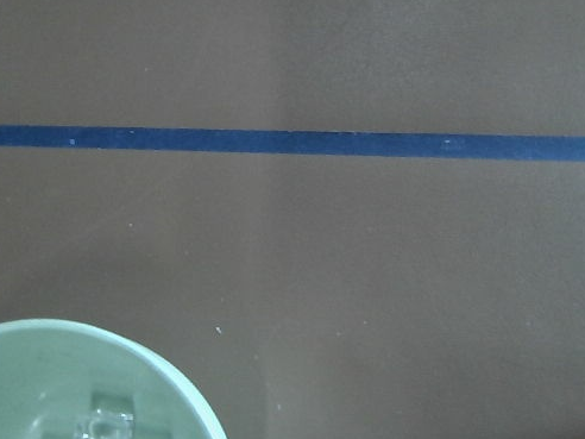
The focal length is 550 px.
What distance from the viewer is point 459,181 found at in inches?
8.79

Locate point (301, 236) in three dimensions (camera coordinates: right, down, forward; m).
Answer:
(0.004, 0.007, 0.230)

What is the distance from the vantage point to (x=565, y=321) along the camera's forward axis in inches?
8.25

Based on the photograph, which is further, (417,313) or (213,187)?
(213,187)

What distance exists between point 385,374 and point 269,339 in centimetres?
4.9

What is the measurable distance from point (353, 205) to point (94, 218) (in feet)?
0.37

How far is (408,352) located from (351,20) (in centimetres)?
14.3

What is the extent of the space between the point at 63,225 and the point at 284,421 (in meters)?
0.13

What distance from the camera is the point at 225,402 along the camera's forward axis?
22.4 cm

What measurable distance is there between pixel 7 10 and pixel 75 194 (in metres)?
0.10

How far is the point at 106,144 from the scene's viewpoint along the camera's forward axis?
0.814ft

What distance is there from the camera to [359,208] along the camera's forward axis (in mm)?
228

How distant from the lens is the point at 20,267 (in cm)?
24.5

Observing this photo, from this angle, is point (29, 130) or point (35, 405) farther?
point (29, 130)

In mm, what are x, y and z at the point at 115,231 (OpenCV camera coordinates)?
(-77, 5, 242)

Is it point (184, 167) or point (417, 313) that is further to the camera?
point (184, 167)

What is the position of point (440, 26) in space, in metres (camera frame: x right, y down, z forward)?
(0.063, -0.082, 0.234)

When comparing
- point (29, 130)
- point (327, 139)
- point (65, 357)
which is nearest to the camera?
point (65, 357)

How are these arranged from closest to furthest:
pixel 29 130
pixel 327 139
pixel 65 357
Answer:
1. pixel 65 357
2. pixel 327 139
3. pixel 29 130

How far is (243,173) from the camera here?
23.7cm

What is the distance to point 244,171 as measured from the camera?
237 millimetres

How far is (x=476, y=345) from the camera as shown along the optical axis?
213 millimetres

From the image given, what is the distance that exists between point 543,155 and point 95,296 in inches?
7.73
